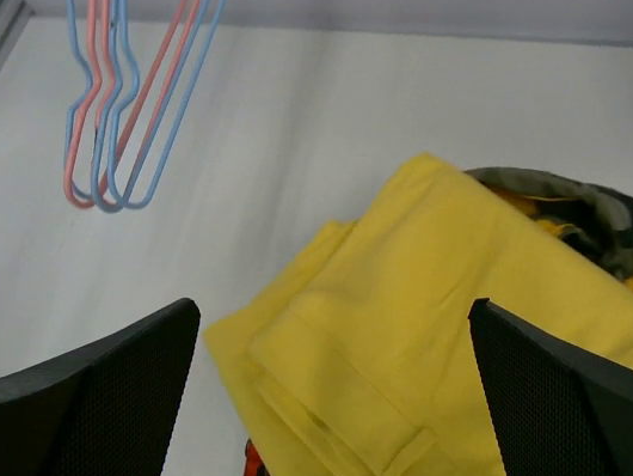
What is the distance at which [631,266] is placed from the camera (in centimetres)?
31.6

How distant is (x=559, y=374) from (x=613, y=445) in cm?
1.9

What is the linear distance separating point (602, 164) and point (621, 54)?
0.668 feet

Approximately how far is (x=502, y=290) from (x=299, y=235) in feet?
1.018

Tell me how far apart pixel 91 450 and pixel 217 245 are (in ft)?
1.661

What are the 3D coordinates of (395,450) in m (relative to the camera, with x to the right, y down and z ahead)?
(0.051, 0.138, 0.295)

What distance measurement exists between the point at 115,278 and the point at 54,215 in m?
0.139

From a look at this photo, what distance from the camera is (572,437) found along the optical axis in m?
0.085

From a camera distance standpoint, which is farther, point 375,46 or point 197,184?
point 375,46

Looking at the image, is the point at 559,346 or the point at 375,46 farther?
the point at 375,46

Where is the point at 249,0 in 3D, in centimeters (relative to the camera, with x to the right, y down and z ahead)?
(-10.3, -36.4, 73.3)

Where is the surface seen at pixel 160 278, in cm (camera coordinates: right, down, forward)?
(-19.0, 4.9, 57.8)

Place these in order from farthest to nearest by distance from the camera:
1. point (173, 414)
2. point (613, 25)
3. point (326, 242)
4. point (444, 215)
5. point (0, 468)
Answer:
point (613, 25)
point (326, 242)
point (444, 215)
point (173, 414)
point (0, 468)

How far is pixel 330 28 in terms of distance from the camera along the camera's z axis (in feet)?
2.454

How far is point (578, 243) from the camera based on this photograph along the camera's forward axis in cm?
34.1

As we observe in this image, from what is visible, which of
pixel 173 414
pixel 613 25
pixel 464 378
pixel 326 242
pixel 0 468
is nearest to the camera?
pixel 0 468

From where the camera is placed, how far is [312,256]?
1.372 feet

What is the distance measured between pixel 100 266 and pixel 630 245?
56.4 cm

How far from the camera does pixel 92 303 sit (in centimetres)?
57.2

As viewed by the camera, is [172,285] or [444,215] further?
[172,285]

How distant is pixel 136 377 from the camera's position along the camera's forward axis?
0.109 metres

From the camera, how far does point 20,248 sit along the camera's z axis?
620mm

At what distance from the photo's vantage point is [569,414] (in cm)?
8.6
